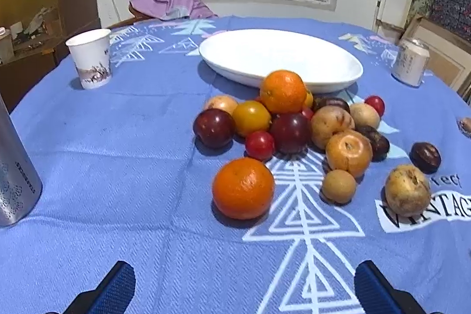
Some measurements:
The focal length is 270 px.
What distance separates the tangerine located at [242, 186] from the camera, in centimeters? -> ~18.2 centimeters
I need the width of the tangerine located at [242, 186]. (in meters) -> ~0.044 meters
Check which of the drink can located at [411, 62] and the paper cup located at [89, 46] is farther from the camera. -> the drink can
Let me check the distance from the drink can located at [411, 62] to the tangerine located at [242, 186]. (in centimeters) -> ~45.0 centimeters
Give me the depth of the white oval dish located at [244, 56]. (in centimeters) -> ~41.6 centimeters
